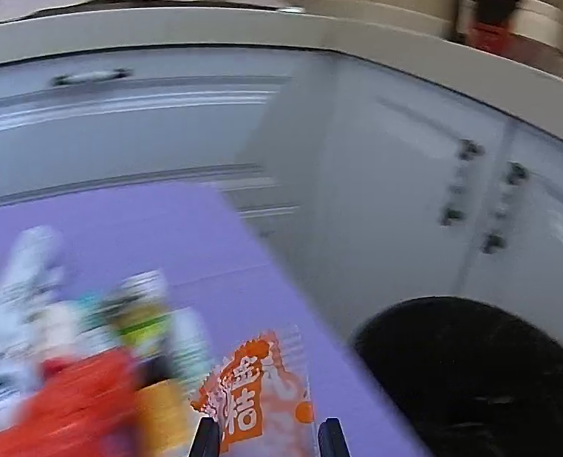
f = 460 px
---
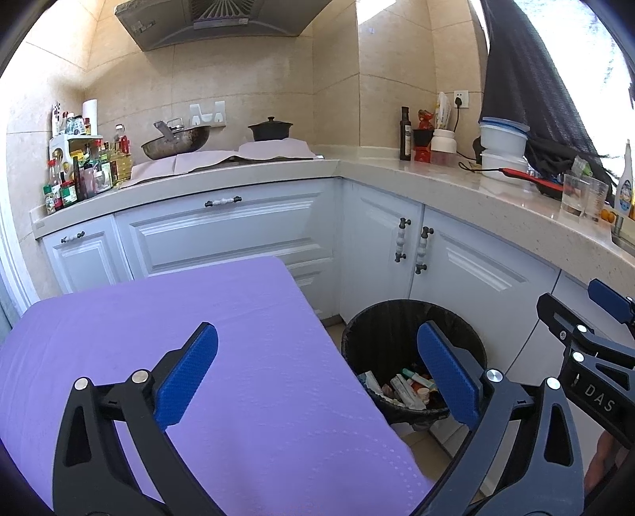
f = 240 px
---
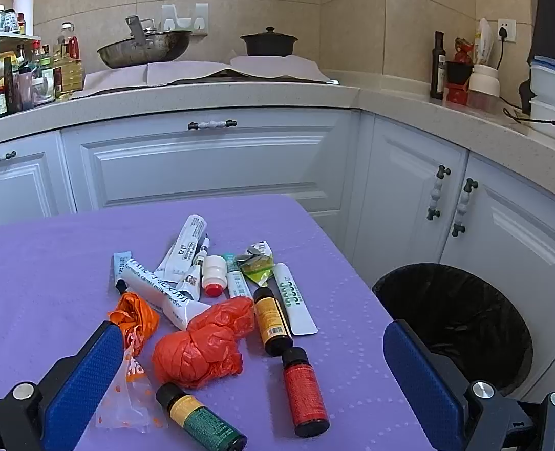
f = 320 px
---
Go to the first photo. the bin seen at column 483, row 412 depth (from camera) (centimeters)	45.3
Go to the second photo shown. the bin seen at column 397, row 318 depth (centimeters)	48.7
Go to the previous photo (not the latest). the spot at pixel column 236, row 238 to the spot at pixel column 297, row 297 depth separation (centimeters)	39.8
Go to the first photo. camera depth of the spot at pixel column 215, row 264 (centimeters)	32.6
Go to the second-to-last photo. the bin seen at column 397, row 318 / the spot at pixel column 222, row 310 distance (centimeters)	34.4
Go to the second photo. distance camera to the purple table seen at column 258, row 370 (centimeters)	25.7
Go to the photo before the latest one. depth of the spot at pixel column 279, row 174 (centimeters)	73.8
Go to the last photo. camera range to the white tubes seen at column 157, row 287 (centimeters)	26.5
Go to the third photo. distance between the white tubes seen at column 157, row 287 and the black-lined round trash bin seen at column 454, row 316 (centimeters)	49.0
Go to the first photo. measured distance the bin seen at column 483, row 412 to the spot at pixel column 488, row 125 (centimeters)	33.9
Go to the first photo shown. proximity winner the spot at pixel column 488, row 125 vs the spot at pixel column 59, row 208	spot at pixel column 59, row 208
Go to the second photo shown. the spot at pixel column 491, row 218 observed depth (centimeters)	32.8
